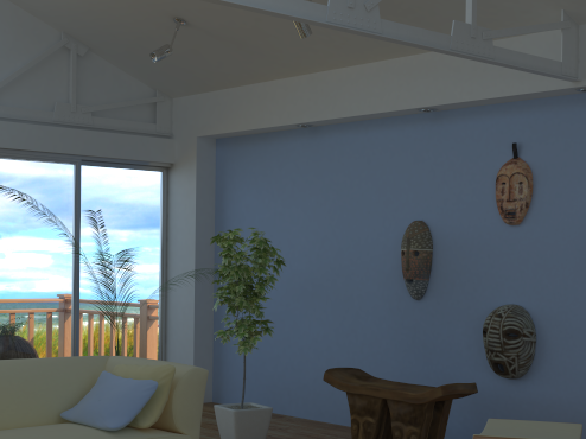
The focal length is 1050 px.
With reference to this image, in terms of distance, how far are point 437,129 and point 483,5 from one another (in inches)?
44.2

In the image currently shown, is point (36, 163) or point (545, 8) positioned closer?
point (545, 8)

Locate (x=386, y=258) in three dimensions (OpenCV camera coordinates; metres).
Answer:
(0.65, 0.27, 7.33)

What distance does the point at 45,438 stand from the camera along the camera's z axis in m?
4.79

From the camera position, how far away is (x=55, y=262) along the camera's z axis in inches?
323

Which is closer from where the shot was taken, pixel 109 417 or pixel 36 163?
pixel 109 417

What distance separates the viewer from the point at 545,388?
632 cm

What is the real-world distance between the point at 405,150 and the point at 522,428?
2.72 m

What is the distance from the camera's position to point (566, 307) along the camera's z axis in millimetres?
6235

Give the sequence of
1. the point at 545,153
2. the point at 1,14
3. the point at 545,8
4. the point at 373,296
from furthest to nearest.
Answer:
the point at 1,14
the point at 373,296
the point at 545,153
the point at 545,8

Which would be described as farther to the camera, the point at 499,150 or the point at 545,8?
the point at 499,150

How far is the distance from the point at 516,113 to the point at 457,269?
1.08 meters

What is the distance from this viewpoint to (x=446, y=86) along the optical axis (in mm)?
6732

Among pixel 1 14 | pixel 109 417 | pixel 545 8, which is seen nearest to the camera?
pixel 109 417

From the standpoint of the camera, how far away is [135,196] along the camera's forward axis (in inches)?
346

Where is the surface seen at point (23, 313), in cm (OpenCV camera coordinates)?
(-206, 72, 801)

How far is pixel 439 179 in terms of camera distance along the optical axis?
700cm

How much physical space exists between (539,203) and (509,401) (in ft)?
4.08

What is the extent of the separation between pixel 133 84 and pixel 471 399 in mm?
3927

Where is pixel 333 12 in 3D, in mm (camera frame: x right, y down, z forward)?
(182, -918, 4724)

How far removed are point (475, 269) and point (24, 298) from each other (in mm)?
3478

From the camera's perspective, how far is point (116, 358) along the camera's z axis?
18.8 feet

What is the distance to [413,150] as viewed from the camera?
7.19m
